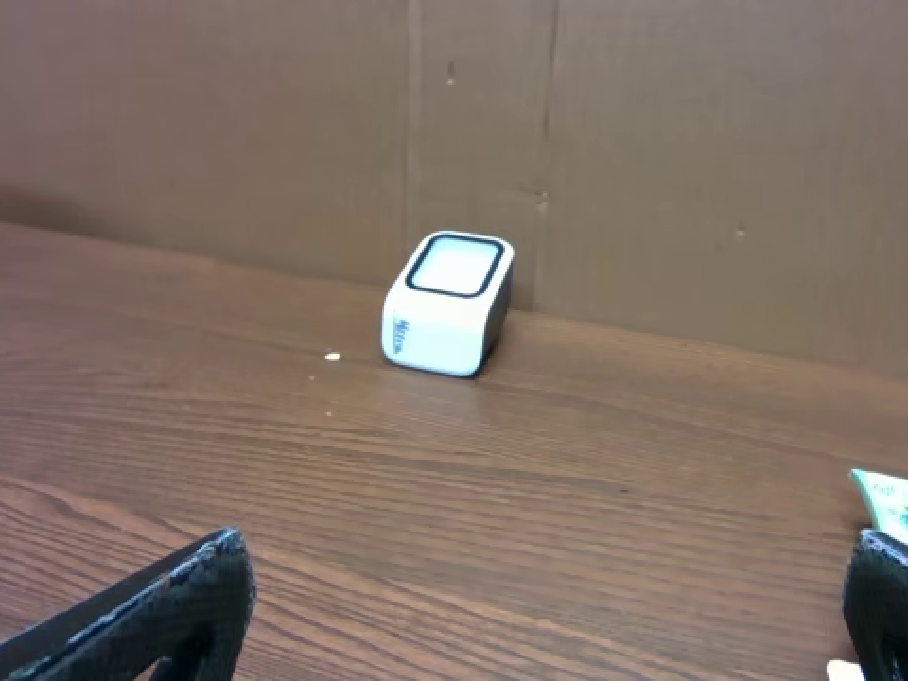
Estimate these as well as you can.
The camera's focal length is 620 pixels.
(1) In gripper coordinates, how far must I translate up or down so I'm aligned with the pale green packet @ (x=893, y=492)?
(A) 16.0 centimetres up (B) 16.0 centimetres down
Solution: B
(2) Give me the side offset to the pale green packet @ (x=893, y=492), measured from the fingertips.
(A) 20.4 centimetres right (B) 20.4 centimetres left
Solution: A
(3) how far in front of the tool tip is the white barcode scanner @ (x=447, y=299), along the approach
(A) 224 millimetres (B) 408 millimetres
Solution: B
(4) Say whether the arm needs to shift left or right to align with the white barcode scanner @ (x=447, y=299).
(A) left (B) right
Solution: A
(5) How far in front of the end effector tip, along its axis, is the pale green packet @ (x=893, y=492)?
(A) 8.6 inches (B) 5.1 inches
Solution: A
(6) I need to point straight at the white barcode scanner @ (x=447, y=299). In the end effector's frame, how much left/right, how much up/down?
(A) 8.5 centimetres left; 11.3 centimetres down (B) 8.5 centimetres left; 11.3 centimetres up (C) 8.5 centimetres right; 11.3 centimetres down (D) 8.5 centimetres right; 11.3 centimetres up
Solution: A
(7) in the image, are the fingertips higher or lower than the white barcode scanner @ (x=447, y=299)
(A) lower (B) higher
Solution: A
